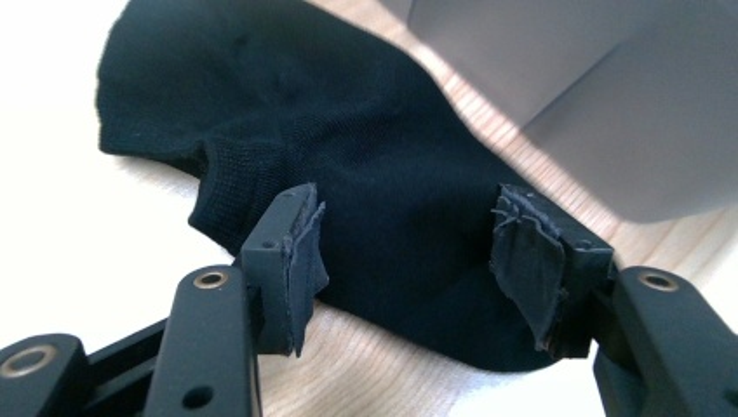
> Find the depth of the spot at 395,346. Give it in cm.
From where the picture was taken, the spot at 395,346 is about 11.1 centimeters away.
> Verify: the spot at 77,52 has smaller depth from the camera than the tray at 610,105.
no
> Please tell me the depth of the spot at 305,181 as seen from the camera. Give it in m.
The z-distance from the camera to the spot at 305,181 is 0.098 meters.
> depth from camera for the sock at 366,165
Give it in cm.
The sock at 366,165 sits 10.2 centimeters from the camera.
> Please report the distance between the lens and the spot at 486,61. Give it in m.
The z-distance from the camera to the spot at 486,61 is 0.127 meters.
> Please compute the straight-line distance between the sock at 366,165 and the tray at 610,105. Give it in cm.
Measured in 3D, the distance from the sock at 366,165 to the tray at 610,105 is 7.0 centimeters.
